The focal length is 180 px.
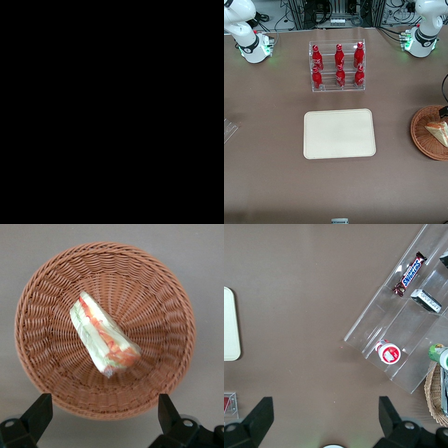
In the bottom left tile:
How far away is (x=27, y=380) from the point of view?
37.5 centimetres

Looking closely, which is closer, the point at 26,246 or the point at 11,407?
the point at 26,246

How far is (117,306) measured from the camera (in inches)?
12.69

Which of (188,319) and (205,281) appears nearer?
(188,319)

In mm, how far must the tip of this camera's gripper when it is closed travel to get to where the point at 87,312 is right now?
147

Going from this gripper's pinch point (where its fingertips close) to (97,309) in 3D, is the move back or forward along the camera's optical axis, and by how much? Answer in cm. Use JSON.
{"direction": "forward", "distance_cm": 10.7}

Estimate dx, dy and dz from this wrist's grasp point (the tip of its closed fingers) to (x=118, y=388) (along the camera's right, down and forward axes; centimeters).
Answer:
(1.8, 4.9, 18.9)

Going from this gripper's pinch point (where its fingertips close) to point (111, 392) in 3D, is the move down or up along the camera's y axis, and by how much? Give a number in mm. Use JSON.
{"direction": "down", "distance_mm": 55}

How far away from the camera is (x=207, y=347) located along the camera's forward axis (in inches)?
13.42

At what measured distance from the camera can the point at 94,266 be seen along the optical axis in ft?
0.980

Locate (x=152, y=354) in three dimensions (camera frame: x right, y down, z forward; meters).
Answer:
(0.076, 0.033, 0.333)

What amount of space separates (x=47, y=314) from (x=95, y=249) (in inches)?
5.60

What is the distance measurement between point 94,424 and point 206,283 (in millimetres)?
358

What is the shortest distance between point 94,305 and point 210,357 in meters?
0.246

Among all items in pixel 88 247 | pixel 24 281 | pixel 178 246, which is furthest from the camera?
pixel 24 281

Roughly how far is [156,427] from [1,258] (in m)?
0.446

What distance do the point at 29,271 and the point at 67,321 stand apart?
11.2 centimetres

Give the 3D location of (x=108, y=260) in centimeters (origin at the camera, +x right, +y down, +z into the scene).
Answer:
(-0.5, -11.9, 28.9)

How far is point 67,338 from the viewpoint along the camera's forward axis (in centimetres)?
34.1

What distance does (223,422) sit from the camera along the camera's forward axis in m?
0.371

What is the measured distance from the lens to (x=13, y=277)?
0.335 metres

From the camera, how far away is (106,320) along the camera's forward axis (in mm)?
253

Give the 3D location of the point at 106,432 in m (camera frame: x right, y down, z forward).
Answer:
(-0.012, 0.210, 0.390)

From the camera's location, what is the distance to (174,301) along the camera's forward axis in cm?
28.4

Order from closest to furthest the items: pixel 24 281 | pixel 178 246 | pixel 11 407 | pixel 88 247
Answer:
pixel 88 247
pixel 178 246
pixel 24 281
pixel 11 407

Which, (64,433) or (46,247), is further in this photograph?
(64,433)

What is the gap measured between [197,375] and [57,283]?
1.027 feet
